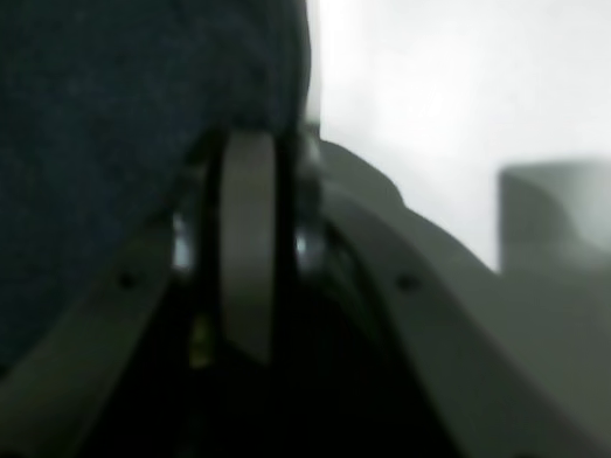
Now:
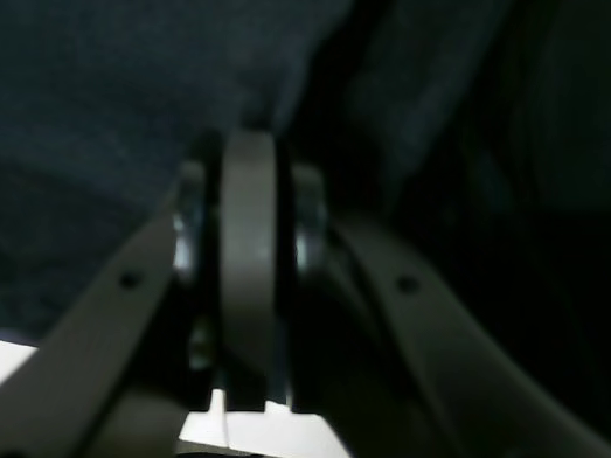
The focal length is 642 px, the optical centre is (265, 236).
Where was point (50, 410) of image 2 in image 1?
on the gripper
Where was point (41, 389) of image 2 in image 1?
on the gripper
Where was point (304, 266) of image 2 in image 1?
on the gripper
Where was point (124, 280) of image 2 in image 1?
on the gripper
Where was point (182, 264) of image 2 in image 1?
on the gripper
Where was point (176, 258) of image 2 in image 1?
on the gripper
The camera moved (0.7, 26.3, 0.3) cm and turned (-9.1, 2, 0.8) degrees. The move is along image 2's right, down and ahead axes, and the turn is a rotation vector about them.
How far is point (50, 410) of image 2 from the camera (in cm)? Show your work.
Match in image 1: it moves with the camera, so can't triangulate
Depth by eye: about 6.4 cm
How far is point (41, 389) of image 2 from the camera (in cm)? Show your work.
Match in image 1: it moves with the camera, so can't triangulate
Depth by eye: about 6.7 cm
